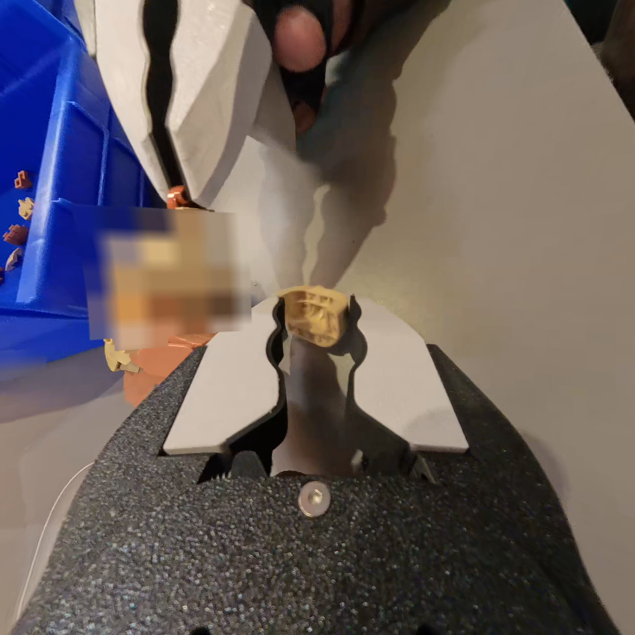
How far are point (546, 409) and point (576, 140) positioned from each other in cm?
13.7

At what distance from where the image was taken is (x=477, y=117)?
0.158 metres

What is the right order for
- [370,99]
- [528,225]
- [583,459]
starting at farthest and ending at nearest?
1. [370,99]
2. [528,225]
3. [583,459]

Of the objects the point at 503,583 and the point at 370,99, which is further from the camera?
the point at 370,99

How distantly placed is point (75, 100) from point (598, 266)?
0.310m

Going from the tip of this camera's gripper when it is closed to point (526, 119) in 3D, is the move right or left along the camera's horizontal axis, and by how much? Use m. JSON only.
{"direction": "right", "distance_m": 0.117}

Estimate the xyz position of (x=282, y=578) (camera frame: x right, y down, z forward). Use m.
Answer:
(-0.005, 0.040, 0.041)

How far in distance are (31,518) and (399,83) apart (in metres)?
0.403

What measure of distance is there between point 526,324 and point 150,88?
0.177m

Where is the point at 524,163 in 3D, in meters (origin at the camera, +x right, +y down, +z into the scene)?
(0.112, -0.083, 0.143)

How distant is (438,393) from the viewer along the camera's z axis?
2.96 inches

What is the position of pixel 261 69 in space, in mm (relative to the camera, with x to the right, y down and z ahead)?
(-18, -80, 86)

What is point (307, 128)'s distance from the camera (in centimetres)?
18.1

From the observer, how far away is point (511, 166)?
14.5 centimetres

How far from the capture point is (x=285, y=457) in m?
0.148

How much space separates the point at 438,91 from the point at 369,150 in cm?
5.5

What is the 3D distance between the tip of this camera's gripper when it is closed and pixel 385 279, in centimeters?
4.3

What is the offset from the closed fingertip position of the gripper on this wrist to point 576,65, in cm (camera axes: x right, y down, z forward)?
(14.3, -12.8, 0.2)

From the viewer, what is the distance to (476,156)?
0.153 metres

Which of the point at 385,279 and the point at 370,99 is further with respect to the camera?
the point at 370,99

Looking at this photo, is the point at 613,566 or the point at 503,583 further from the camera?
the point at 613,566

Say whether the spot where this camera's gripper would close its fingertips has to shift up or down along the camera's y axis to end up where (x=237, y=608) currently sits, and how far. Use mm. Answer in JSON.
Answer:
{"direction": "down", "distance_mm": 51}

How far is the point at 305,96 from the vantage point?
5.44 inches

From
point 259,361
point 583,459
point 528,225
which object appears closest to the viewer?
point 259,361

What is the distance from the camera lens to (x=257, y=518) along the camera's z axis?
0.155 ft

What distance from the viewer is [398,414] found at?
0.069 metres

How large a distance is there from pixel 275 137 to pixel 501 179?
0.122 metres
